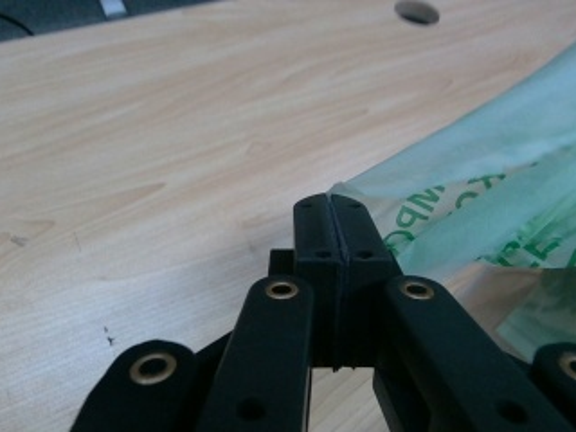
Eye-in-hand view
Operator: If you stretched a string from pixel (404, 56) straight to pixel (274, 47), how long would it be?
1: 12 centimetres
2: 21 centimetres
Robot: 1
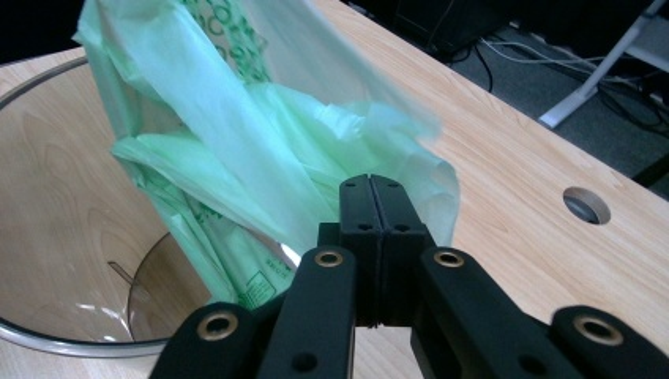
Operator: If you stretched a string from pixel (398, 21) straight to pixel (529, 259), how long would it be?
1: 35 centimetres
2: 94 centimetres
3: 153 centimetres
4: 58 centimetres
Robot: 3
